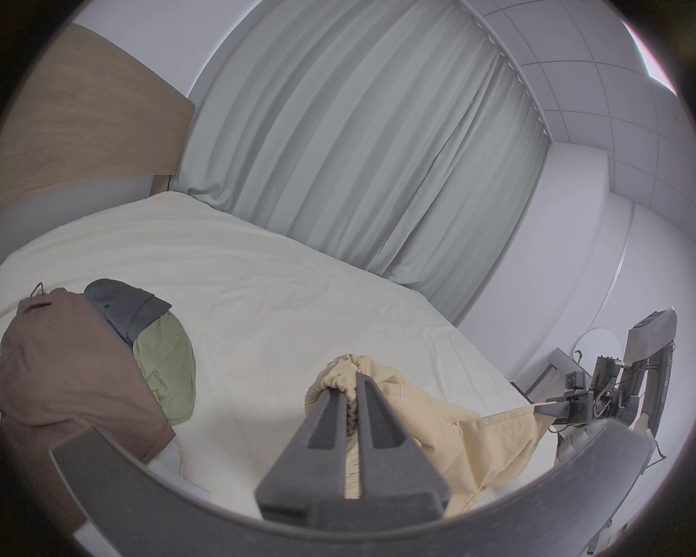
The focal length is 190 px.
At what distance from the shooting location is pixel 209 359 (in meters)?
0.239

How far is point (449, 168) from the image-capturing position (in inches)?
43.91

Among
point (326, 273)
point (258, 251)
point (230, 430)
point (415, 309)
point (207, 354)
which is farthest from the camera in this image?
point (415, 309)

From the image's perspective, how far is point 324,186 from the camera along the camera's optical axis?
40.16 inches

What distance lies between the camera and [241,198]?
0.902 meters

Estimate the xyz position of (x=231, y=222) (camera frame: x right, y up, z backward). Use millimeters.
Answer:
(-561, 272, -792)

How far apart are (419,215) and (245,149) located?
1.148 metres

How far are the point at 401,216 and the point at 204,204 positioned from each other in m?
1.192

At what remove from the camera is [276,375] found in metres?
0.286

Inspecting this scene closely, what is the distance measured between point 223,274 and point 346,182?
2.869ft

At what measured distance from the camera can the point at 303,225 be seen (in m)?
1.097

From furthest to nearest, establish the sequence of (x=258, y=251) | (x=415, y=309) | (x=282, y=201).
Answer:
(x=415, y=309) > (x=282, y=201) > (x=258, y=251)

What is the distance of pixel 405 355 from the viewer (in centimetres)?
54.9

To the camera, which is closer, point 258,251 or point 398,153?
point 258,251

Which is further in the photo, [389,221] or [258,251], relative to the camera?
[389,221]

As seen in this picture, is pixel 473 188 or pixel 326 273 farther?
pixel 473 188

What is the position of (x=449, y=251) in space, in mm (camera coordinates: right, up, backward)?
(865, 237, -1480)

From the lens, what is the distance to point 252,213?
981mm

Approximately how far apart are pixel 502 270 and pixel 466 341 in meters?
1.211

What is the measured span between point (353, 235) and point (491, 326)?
1.720 metres

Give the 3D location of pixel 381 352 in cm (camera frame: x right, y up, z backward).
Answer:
(9.3, -20.6, -50.3)

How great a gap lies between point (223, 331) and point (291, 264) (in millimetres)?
466

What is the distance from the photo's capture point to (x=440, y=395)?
0.428 m
